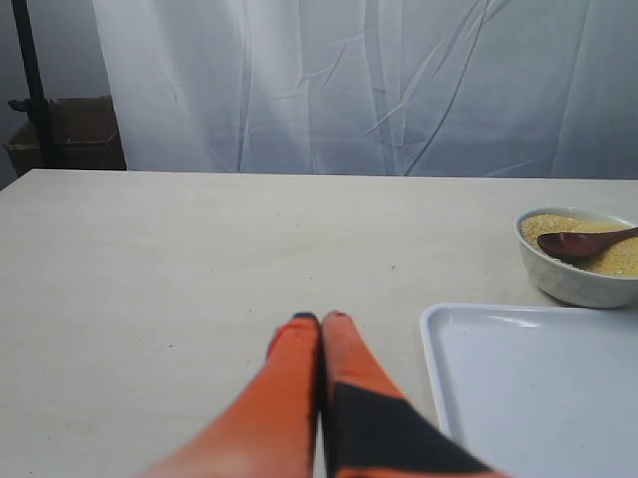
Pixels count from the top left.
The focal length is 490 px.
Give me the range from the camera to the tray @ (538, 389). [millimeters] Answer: 367
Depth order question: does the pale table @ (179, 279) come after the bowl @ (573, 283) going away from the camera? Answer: yes
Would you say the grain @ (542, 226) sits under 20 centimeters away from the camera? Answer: no
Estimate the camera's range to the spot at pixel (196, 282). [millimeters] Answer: 492
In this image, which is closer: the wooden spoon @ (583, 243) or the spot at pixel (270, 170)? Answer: wooden spoon @ (583, 243)
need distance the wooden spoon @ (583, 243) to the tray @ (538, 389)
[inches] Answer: 7.0
